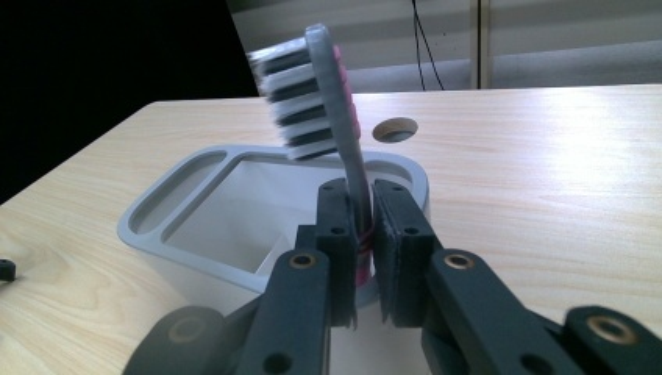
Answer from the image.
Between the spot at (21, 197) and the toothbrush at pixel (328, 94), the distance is 25 inches.
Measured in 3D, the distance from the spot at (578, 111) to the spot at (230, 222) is 13 inches.
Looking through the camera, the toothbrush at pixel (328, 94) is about 3 inches away.
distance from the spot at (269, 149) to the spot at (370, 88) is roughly 58 inches
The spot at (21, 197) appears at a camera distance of 20 inches.
